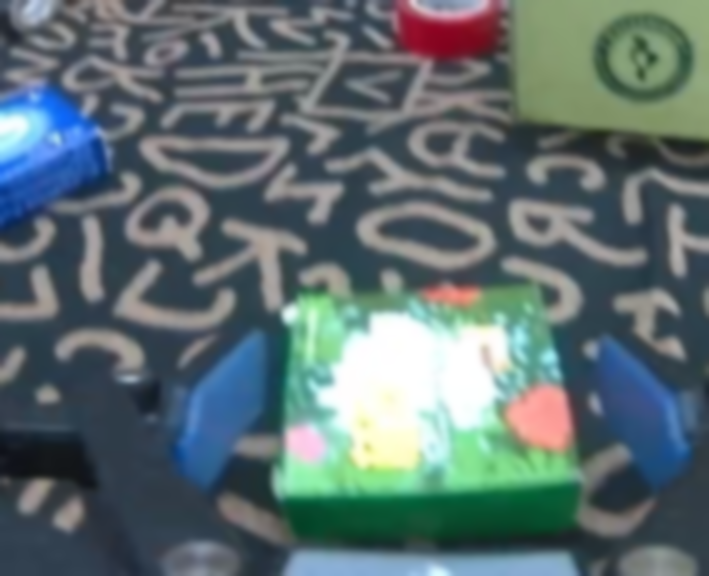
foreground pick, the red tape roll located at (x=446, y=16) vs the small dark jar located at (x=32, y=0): the red tape roll
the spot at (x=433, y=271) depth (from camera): 22.8 cm
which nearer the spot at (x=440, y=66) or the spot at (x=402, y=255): the spot at (x=402, y=255)
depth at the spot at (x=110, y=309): 22.4 cm
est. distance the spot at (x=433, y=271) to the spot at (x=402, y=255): 1.2 cm
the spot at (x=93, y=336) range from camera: 21.6 cm
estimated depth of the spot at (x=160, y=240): 24.7 cm
